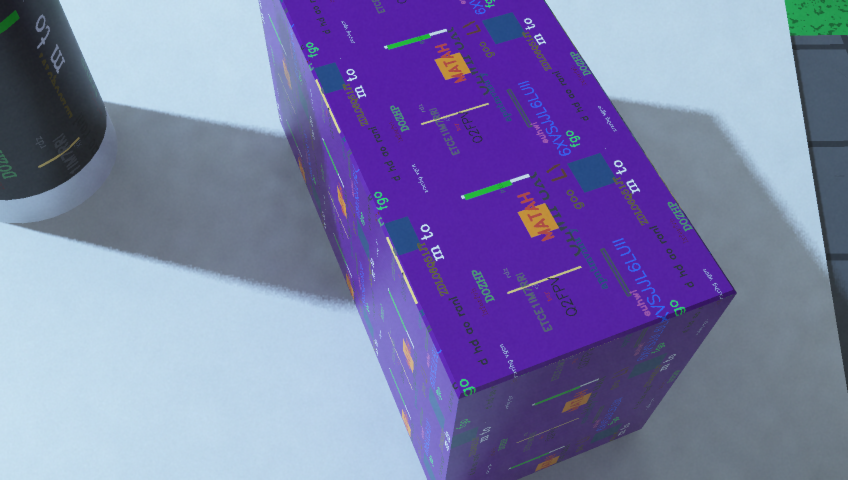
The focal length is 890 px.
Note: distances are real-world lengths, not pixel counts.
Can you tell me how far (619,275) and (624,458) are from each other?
0.098m

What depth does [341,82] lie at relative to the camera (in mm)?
233

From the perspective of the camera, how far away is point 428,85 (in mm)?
233

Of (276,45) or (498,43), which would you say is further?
(276,45)

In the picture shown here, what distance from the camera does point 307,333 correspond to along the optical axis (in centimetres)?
30.0

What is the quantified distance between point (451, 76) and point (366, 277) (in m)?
0.064

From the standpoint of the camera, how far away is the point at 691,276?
206 millimetres

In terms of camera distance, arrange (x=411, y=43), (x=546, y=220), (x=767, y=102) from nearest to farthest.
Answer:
(x=546, y=220), (x=411, y=43), (x=767, y=102)

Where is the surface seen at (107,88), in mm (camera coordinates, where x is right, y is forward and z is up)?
(-125, 352, 60)

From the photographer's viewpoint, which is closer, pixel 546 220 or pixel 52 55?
pixel 546 220

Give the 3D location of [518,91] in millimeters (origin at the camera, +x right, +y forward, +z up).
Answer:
(25, 233, 39)

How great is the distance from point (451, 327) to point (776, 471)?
0.470 feet

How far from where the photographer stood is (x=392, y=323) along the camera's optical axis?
241 millimetres

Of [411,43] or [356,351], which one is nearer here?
[411,43]

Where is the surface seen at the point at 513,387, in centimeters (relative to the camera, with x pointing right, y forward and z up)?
(2.0, 19.8, -3.3)

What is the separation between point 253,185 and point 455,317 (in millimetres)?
154

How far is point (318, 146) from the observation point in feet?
0.877

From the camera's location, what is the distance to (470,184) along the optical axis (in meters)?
0.217

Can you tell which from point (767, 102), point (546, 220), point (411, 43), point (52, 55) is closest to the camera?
point (546, 220)

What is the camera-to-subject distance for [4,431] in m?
0.280

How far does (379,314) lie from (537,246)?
2.63 inches

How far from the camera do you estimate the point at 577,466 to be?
279mm
